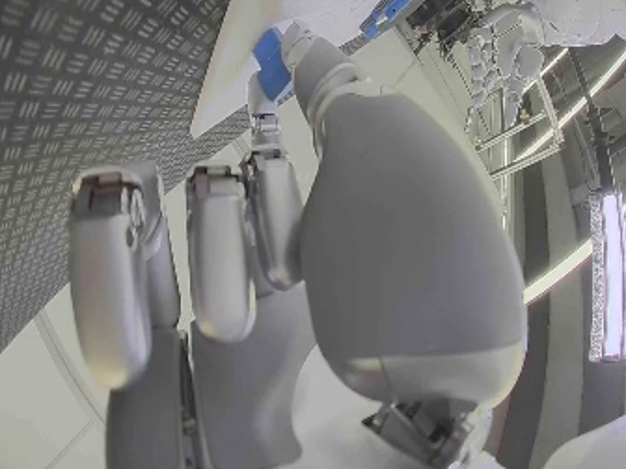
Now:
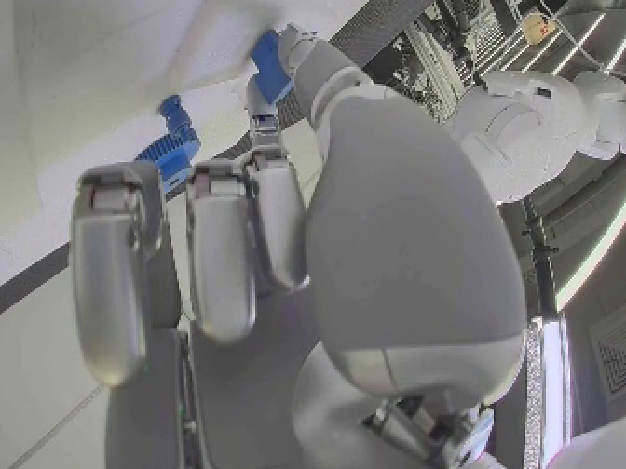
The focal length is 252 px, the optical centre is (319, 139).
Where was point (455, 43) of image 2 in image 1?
out of view
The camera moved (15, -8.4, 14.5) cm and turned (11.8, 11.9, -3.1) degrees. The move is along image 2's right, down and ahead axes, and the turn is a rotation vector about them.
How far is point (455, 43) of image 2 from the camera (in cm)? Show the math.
Same point in image 1: out of view, so can't triangulate
Estimated depth ≈ 64.4 cm
